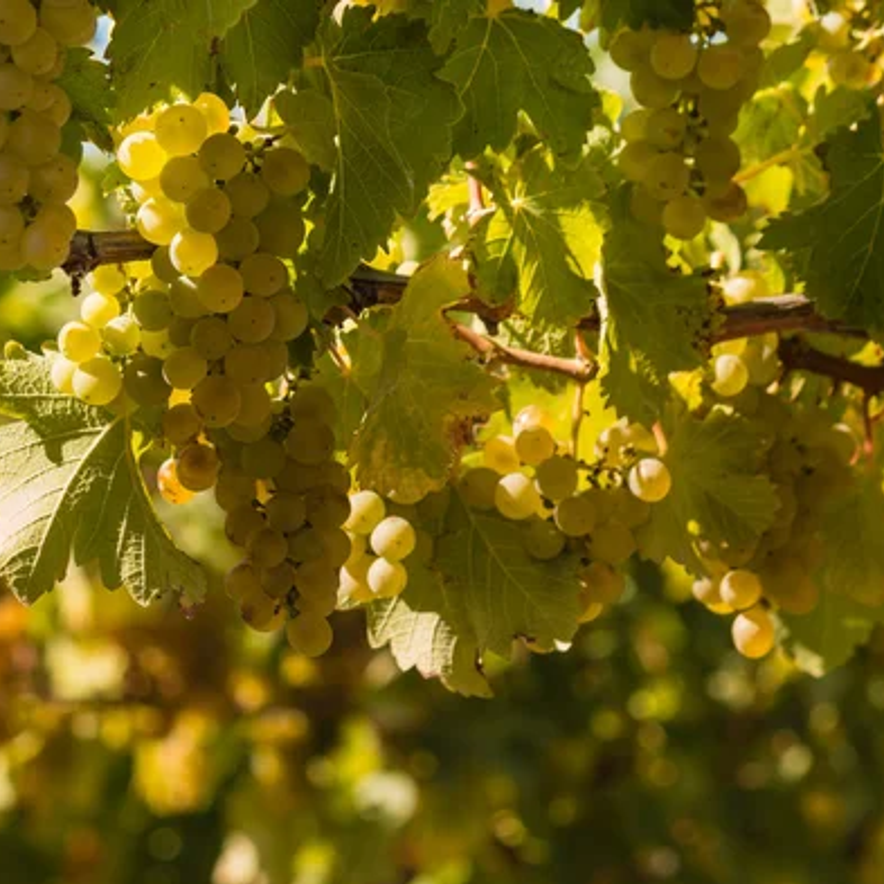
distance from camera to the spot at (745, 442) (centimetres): 105.0
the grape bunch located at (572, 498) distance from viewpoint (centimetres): 102.1
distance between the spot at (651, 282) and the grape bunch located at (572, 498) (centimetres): 8.2
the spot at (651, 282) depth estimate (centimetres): 100.6
